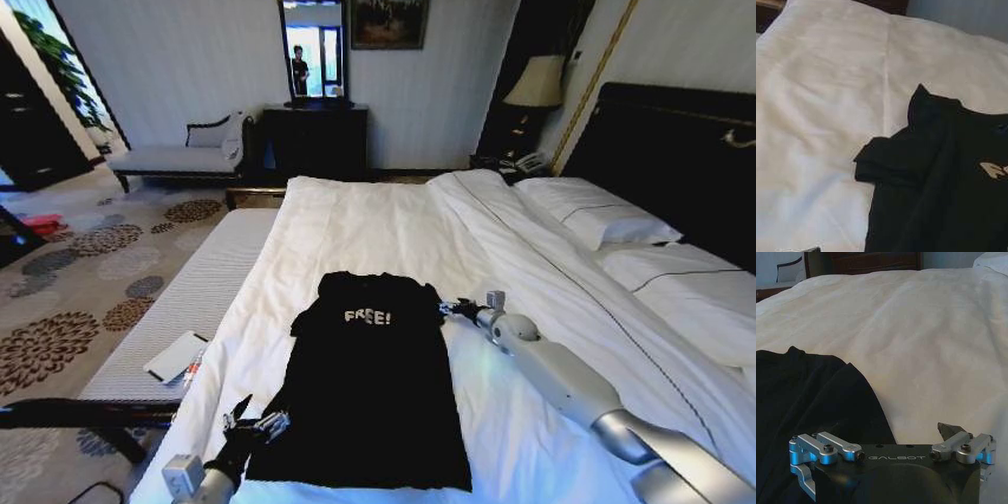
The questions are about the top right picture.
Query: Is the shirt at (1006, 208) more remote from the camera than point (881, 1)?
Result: no
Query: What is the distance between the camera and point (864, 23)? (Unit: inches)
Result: about 51.1 in
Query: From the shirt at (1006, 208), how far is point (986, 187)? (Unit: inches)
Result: about 1.8 in
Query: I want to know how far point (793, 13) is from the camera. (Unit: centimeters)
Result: about 128.3 cm
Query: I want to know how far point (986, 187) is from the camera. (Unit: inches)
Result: about 19.3 in
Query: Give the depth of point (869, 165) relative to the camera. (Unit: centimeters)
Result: about 47.5 cm
